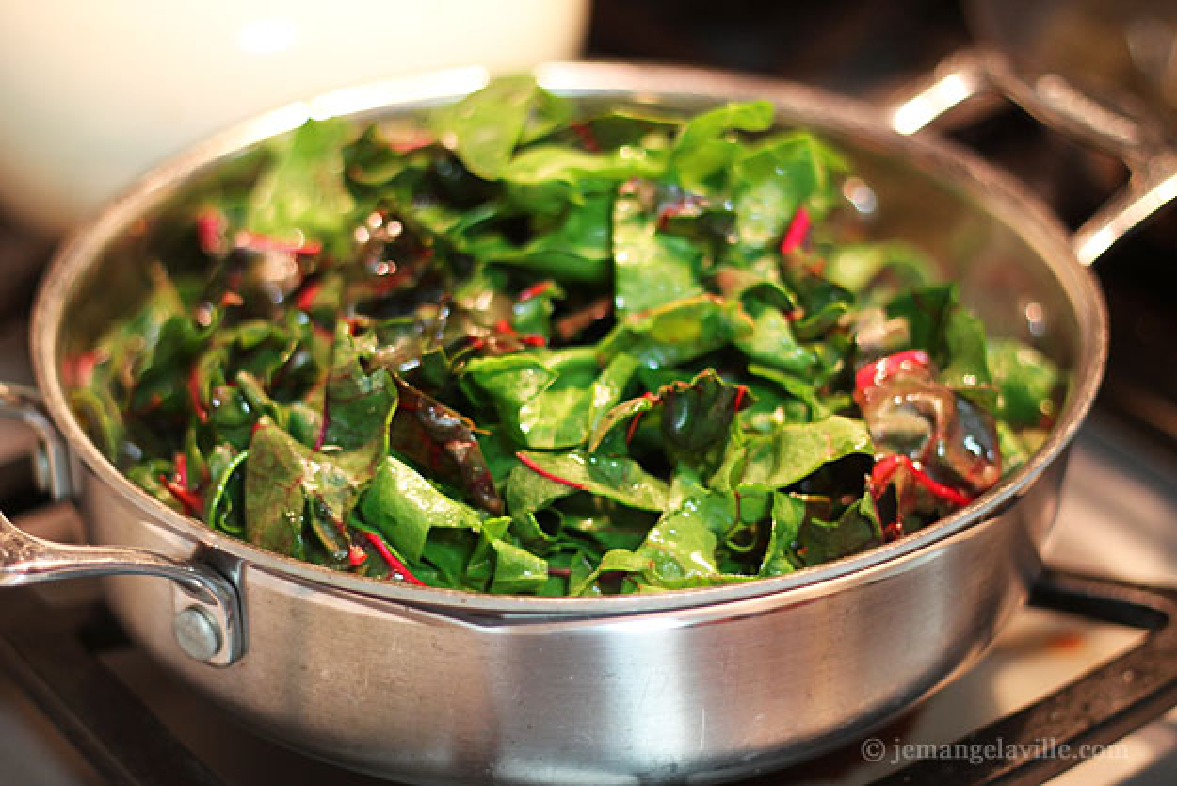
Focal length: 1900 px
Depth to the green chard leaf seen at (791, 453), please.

From where the picture was taken, the green chard leaf seen at (791, 453) is about 43.4 centimetres away.

